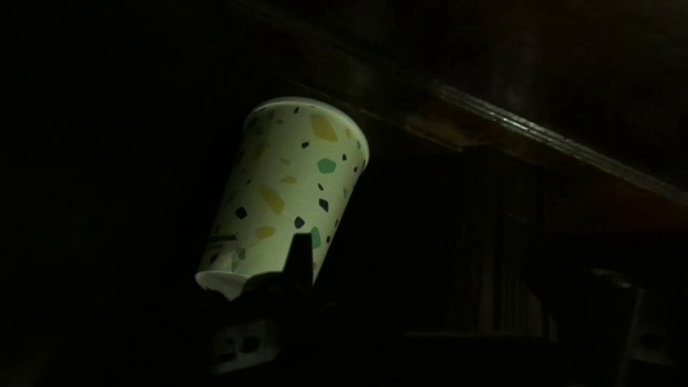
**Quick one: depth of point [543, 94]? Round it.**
It's roughly 21 centimeters from the lens.

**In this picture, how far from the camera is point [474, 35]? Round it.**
19 centimeters, roughly.

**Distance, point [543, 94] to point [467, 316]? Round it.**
Approximately 12 centimeters.

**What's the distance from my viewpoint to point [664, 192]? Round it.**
Depth: 24 centimeters.

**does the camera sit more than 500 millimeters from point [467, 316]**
no

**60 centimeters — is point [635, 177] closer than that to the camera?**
yes

